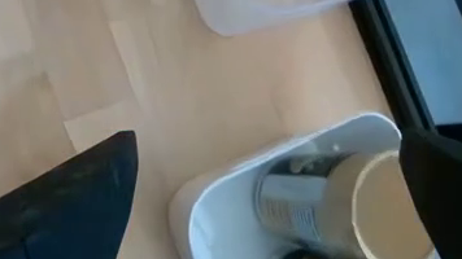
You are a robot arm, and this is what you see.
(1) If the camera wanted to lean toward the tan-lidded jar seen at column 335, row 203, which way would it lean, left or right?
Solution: right
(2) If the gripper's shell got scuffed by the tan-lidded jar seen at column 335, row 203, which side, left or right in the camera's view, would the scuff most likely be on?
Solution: right
